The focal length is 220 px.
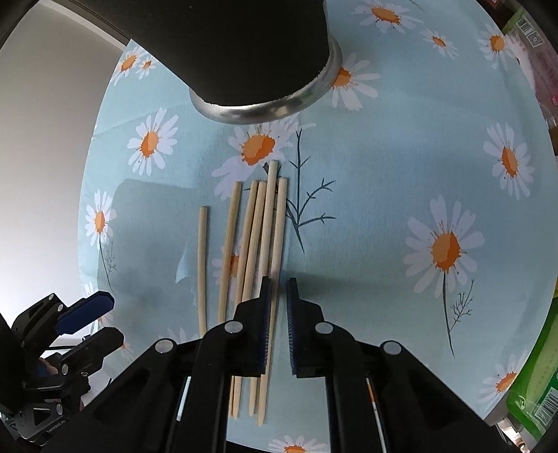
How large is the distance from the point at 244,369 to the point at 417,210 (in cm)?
11.9

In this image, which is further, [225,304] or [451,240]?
[225,304]

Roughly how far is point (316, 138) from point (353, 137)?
0.88 inches

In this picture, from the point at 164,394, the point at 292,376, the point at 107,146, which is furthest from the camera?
the point at 107,146

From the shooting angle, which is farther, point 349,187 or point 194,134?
point 194,134

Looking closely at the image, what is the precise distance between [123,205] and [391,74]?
0.777 ft

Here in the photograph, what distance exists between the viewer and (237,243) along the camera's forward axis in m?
0.136

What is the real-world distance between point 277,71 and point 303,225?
0.289 ft

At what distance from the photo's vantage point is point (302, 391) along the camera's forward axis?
125mm

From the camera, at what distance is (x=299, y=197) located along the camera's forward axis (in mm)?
127

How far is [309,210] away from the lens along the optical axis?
126 mm

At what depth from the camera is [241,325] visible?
7.8 cm

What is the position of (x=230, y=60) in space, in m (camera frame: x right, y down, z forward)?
(-0.023, -0.079, 0.081)

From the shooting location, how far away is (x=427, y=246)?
10.9 centimetres

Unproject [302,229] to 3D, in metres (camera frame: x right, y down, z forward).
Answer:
(0.013, 0.002, 0.126)

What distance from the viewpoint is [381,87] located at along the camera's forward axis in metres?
0.114

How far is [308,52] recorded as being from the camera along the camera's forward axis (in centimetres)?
9.2

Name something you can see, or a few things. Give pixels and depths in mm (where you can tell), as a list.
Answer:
- green packet (539,371)
- black holder cup (225,39)
- daisy tablecloth (387,172): 115 mm
